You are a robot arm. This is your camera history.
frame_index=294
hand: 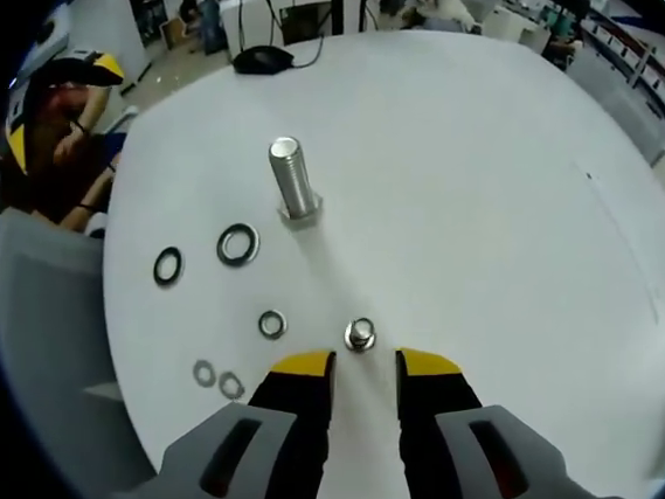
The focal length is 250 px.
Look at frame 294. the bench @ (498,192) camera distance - 7.2 inches
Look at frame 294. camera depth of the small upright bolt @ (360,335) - 5.7 inches
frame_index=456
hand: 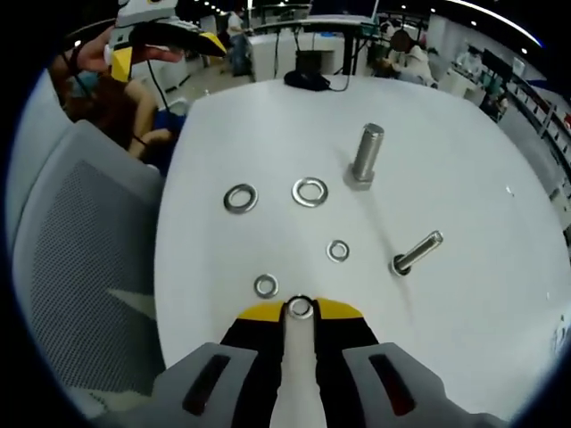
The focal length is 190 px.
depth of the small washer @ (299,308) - 5.1 inches
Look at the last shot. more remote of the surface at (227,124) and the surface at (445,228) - the surface at (227,124)
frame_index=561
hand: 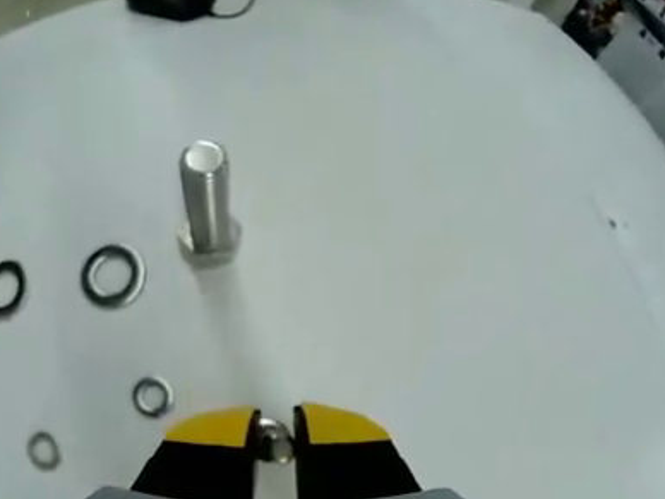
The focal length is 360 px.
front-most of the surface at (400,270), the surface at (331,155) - the surface at (400,270)
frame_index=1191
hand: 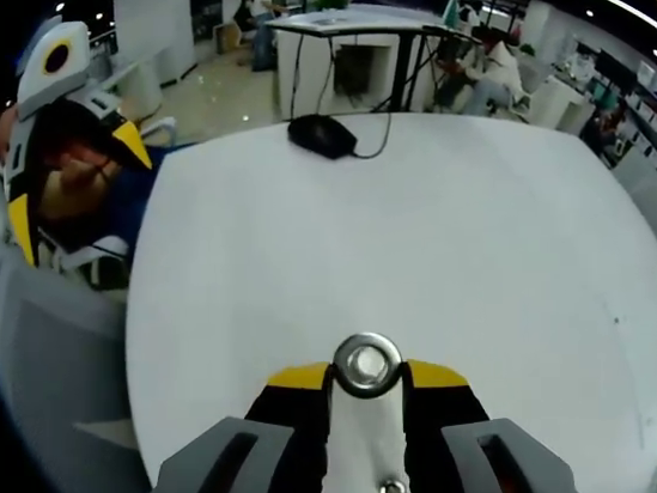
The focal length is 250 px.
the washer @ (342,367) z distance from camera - 4.8 inches
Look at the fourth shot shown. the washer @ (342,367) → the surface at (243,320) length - 4.6 inches
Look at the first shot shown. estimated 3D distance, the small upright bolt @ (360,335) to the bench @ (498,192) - 6.8 inches
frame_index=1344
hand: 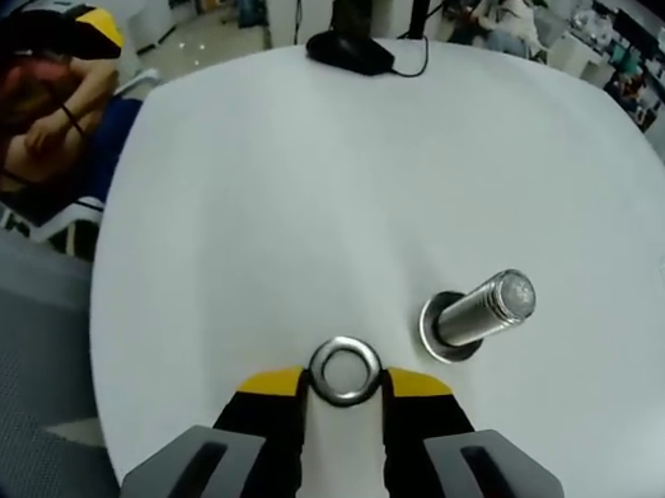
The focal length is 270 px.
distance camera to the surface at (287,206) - 6.6 inches
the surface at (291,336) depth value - 5.2 inches
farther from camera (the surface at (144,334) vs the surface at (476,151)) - the surface at (476,151)
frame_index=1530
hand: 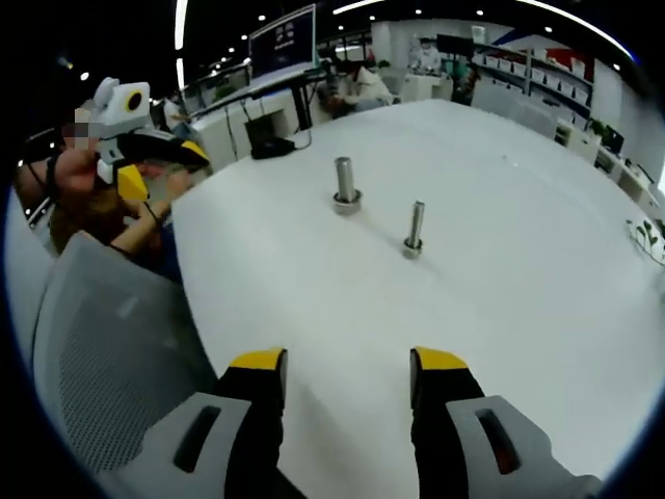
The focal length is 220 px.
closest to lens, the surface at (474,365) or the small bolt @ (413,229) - the surface at (474,365)
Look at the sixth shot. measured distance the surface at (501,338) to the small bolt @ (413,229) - 5.0 inches
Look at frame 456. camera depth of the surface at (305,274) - 5.7 inches
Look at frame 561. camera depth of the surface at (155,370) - 5.7 inches
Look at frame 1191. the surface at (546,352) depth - 6.6 inches
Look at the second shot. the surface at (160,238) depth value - 6.6 inches
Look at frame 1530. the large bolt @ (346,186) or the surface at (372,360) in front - the surface at (372,360)
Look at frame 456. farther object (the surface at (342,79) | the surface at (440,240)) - the surface at (342,79)
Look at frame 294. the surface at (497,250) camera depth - 6.3 inches
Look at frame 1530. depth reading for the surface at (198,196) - 15.3 inches
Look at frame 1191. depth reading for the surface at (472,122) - 16.1 inches
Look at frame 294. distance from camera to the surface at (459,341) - 5.5 inches
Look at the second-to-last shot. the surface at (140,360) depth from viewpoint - 4.8 inches
